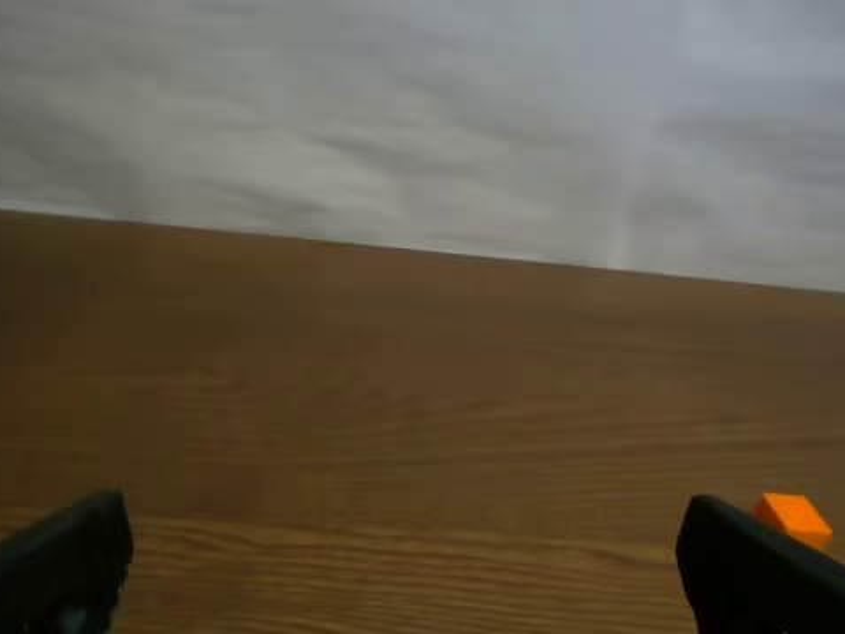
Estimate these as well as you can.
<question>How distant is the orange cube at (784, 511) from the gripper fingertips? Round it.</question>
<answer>~0.32 m</answer>
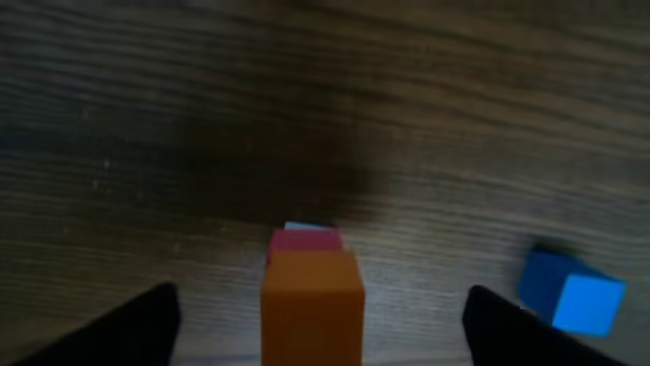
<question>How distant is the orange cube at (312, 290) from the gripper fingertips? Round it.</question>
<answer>~0.02 m</answer>
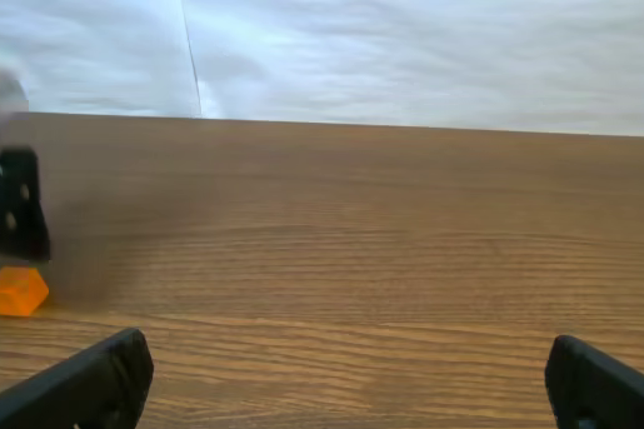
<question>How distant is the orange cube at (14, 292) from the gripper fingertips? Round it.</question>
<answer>~0.32 m</answer>
